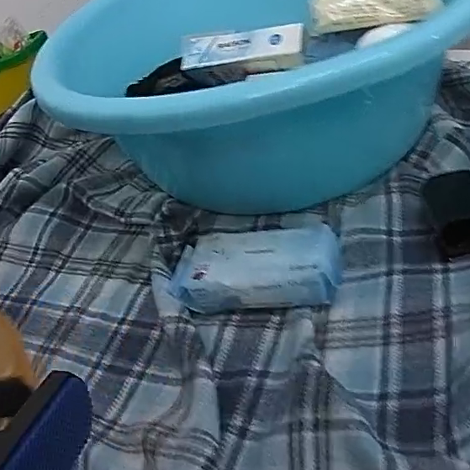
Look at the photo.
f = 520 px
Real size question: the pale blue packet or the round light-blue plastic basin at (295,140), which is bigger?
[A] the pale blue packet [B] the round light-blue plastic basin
[B]
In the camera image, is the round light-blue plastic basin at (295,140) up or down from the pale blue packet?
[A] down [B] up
[B]
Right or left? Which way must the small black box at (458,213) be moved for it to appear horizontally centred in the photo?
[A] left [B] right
[A]
